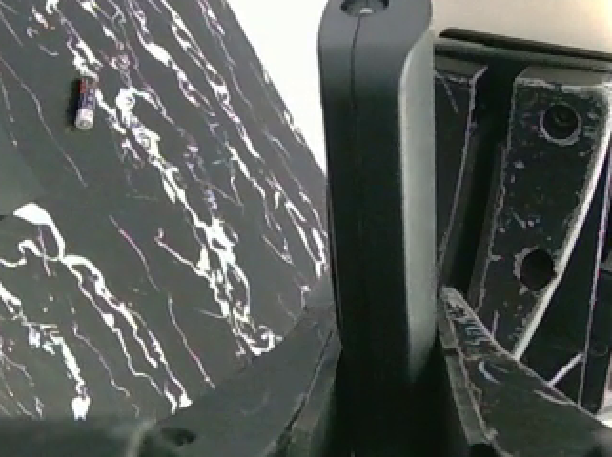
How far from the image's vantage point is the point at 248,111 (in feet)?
2.254

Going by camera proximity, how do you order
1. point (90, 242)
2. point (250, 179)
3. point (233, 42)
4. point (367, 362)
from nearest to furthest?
point (367, 362), point (90, 242), point (250, 179), point (233, 42)

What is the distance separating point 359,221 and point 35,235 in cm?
34.3

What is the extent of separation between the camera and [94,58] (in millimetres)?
513

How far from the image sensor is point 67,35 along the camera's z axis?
0.499 meters

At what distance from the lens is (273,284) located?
23.56 inches

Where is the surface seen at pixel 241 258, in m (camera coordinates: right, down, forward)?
(-0.047, 0.022, 0.571)

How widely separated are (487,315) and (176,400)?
1.023 feet

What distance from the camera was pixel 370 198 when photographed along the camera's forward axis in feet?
0.307

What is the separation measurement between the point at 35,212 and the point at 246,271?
0.192 m

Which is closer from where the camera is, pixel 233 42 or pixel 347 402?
pixel 347 402

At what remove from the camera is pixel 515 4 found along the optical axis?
16.6 cm

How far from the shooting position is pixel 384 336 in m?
0.104

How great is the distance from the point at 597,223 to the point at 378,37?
107mm

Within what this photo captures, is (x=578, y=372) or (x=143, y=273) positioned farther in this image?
(x=143, y=273)

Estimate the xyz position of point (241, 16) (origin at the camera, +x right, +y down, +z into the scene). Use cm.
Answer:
(-6.4, -21.5, 75.8)

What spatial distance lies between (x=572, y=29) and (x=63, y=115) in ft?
1.194

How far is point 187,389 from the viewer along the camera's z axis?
0.461 m

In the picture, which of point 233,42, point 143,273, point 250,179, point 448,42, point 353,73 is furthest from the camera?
point 233,42

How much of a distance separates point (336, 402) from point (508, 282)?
0.077 metres

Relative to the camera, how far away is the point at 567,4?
161mm

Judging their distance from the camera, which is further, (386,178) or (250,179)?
(250,179)

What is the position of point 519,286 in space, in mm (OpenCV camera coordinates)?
(48, 13, 164)
